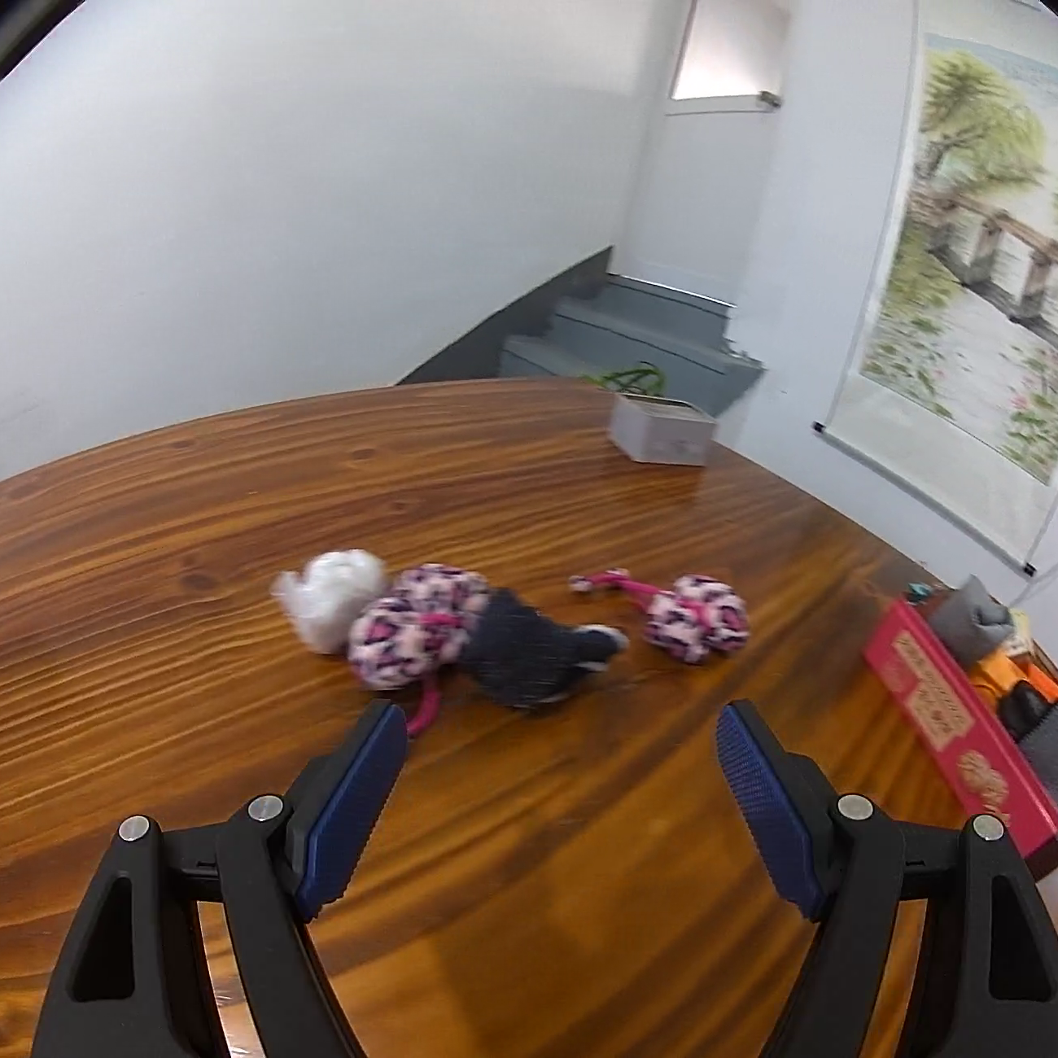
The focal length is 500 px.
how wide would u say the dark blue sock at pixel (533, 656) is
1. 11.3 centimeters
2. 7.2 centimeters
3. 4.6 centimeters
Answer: 3
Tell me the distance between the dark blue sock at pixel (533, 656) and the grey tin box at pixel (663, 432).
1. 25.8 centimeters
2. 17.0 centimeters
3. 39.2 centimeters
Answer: 3
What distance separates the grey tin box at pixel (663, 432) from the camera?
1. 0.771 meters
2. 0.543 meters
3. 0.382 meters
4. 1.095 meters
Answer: 2
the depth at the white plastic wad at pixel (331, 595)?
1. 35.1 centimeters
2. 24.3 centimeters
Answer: 2
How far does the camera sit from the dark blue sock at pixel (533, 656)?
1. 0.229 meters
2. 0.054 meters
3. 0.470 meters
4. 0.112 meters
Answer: 1
